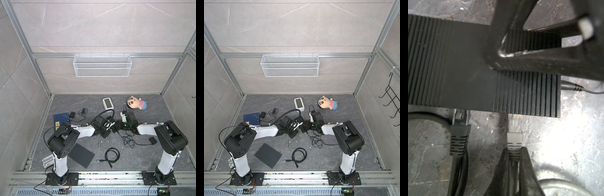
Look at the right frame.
Q: How far is it from the switch at (435, 64) over to the desk at (596, 136) (cm)? Just the number.
A: 15.9
Q: distance from camera to the desk at (596, 136) (cm)? Just the number.
A: 10.5
Q: Quick sanity check: the spot at pixel (499, 98) more than 6 cm out from the camera? (yes/no)
A: Yes
Q: Based on this photo, what's the distance between the spot at pixel (499, 98) and the spot at pixel (491, 167) (cm)? Just the number.
A: 6.1
Q: Find the real distance, not the image one, between the spot at pixel (475, 132) and the spot at pixel (455, 65). In cm, please. Just the number.
A: 5.8
Q: How far does the camera sit from the spot at pixel (475, 132) (cm)? Just the number.
A: 10.7
Q: If you stretched a string from the spot at pixel (539, 121) straight to the spot at pixel (597, 172), how long would it be (cm)? Just the number.
A: 7.2
